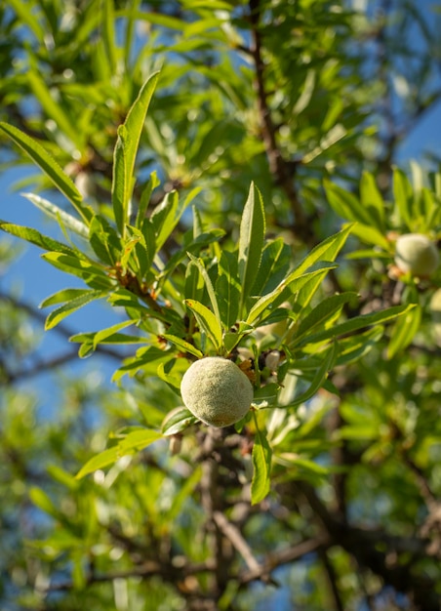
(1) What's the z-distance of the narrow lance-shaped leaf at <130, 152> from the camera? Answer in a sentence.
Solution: As far as I can tell, the narrow lance-shaped leaf at <130, 152> is 0.279 meters from the camera.
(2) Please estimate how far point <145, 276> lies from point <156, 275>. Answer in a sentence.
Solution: Measured point to point, point <145, 276> and point <156, 275> are 0.004 meters apart.
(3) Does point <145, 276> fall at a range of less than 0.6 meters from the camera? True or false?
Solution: True.
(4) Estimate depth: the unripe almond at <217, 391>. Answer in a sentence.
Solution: The range from the camera to the unripe almond at <217, 391> is 0.254 meters.
